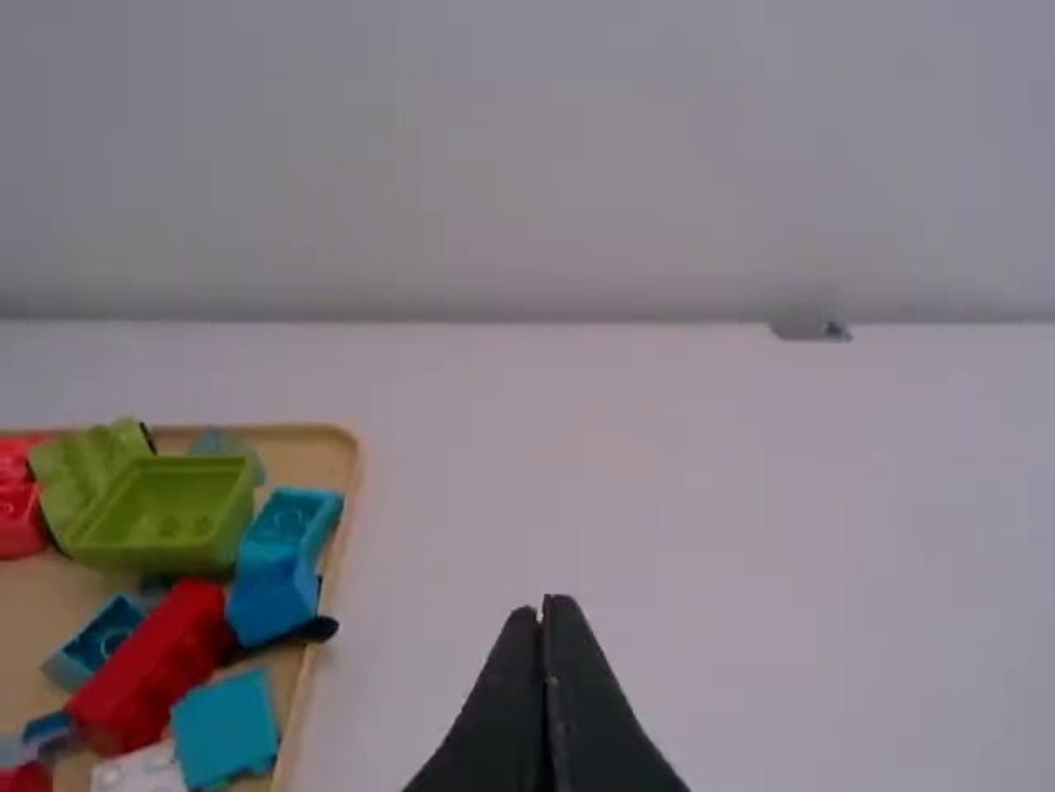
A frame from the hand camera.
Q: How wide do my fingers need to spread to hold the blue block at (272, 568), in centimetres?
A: About 4.0 centimetres.
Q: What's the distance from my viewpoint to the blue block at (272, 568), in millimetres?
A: That's 298 millimetres.
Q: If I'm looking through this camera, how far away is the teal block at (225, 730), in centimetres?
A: Its depth is about 23.8 centimetres.
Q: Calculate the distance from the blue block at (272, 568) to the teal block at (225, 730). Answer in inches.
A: roughly 3.0 inches
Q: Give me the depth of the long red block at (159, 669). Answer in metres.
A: Around 0.252 metres.
